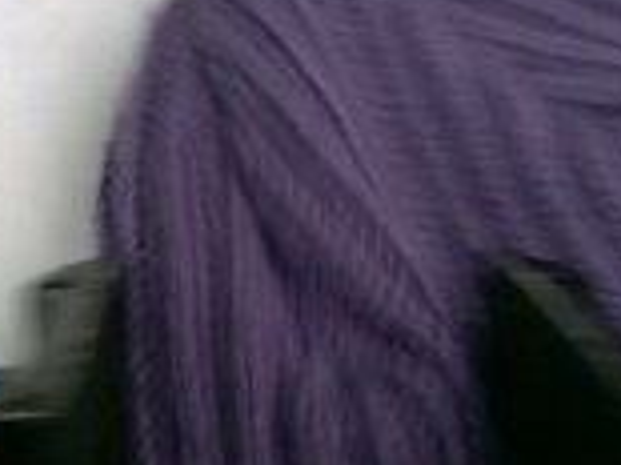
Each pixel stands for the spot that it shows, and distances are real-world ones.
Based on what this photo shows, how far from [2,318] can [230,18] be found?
48 millimetres

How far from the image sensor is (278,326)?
0.287 feet

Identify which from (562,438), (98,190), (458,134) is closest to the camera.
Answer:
(562,438)

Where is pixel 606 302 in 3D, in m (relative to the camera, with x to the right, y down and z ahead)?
(0.030, 0.007, 0.093)

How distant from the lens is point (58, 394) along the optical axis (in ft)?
0.22

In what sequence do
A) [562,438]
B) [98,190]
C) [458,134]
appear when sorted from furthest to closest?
[98,190] > [458,134] > [562,438]

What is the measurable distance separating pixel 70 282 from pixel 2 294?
0.03 metres

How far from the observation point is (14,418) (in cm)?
6.4

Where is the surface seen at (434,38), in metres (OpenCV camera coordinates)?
(0.014, -0.022, 0.106)

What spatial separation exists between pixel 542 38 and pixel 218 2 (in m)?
0.04

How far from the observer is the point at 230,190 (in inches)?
3.63

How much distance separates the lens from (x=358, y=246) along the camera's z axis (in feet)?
0.29

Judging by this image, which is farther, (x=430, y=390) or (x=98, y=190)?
(x=98, y=190)

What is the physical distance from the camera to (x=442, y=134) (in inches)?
3.93

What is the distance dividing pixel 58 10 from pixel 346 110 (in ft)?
0.21

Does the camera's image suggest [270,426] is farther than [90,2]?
No

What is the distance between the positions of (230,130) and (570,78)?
41mm

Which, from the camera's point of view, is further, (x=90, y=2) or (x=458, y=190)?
(x=90, y=2)

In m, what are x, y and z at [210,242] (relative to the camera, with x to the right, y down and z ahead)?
(-0.011, 0.001, 0.090)

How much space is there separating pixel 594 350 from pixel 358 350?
22 millimetres

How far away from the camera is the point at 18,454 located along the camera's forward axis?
0.07 metres

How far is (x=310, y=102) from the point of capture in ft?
0.32

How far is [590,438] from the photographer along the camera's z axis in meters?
0.07
